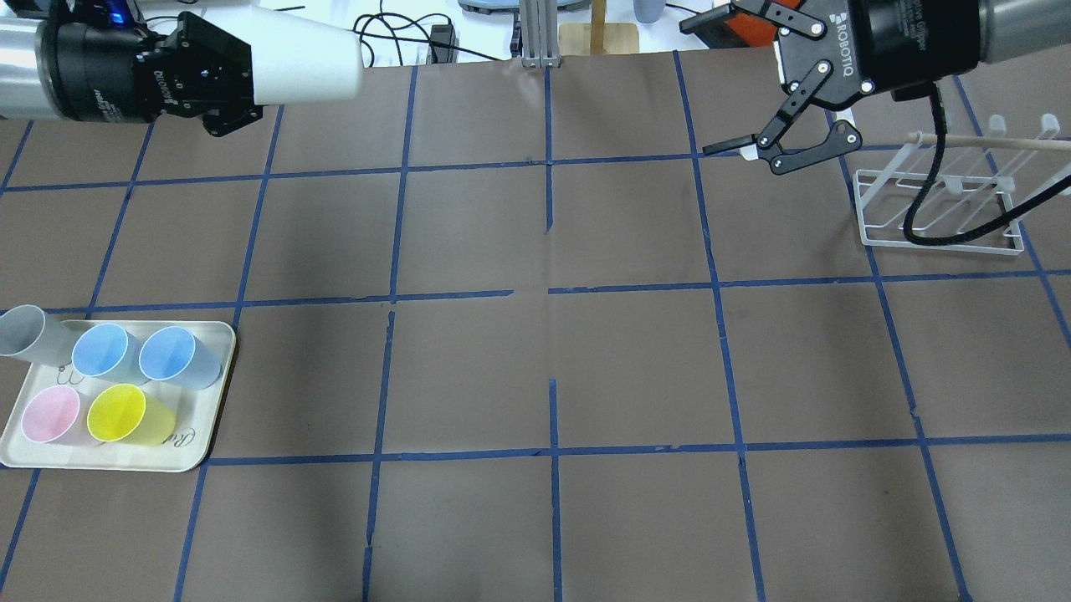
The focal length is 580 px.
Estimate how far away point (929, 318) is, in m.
0.83
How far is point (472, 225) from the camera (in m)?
0.94
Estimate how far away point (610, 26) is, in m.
1.20
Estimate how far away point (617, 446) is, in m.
0.78
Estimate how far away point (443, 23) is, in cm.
121.7
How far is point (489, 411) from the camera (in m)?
0.81
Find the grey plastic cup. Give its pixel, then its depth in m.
(28, 334), 0.833 m
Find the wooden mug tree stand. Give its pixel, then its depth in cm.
(599, 37), 116.9 cm
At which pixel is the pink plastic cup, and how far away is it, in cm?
(53, 414), 80.0 cm
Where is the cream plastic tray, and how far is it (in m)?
(131, 396), 0.799 m
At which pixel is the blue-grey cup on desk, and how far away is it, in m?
(646, 11), 1.189 m
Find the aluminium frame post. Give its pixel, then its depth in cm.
(538, 18), 97.1 cm
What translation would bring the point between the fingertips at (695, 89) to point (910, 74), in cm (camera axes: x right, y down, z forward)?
11.2, 2.0, -8.0
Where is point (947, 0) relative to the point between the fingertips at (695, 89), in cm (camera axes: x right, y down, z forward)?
11.3, -1.1, -11.1
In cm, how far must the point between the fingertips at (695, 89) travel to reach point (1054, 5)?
20.4
